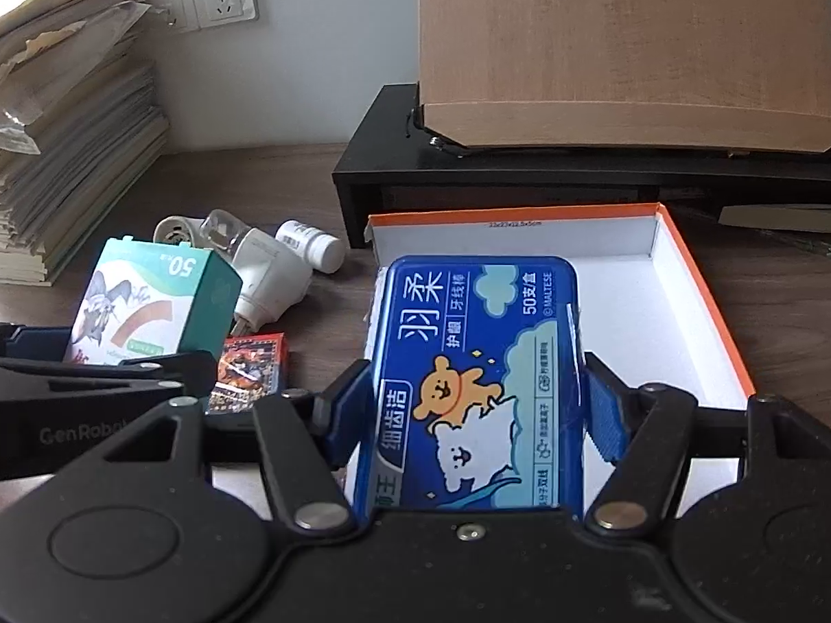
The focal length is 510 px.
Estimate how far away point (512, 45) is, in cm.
39.2
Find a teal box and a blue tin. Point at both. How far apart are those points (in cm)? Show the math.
Teal box: at (153, 298), depth ~ 18.0 cm
Blue tin: at (477, 375), depth ~ 12.1 cm
Offset in the image plane ~ 13.2 cm
Depth offset = 18.0 - 12.1 = 5.9 cm
Total distance = sqrt(offset in the image plane**2 + depth offset**2) = sqrt(13.2**2 + 5.9**2) = 14.5 cm
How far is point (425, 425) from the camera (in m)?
0.115
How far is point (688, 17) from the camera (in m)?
0.378
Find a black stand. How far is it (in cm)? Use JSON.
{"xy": [390, 168], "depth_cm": 39.0}
